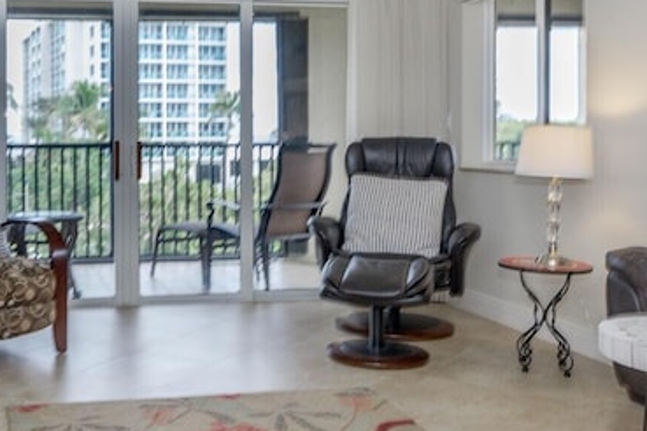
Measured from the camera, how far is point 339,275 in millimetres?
4458

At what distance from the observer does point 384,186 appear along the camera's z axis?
17.2 ft

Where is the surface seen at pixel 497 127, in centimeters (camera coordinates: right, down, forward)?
(108, -55, 597)

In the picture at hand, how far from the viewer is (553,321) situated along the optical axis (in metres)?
4.44

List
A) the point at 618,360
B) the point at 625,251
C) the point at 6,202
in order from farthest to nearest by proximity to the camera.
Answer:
the point at 6,202, the point at 625,251, the point at 618,360

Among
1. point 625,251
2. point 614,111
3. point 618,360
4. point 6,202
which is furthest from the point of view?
point 6,202

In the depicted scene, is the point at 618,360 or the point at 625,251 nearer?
the point at 618,360

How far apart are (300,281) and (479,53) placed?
1895mm

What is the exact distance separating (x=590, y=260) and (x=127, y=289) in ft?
9.53

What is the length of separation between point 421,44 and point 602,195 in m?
2.05

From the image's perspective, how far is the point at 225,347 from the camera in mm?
4792

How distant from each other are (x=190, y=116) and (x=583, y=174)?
275cm

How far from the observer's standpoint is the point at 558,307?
197 inches

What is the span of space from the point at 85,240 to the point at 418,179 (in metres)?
2.22

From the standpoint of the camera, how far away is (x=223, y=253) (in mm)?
6260

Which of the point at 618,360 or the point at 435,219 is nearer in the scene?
the point at 618,360

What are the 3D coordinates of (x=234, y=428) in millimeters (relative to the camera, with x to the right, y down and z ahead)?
(-323, 770, 3395)

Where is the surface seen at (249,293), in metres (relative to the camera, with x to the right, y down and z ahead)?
(-0.49, 0.52, 6.28)

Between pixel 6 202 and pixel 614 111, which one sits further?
pixel 6 202

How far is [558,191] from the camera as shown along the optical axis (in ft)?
14.8

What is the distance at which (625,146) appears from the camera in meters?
4.48

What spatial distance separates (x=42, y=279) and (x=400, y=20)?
3.04m

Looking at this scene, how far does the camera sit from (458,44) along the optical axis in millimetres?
6126
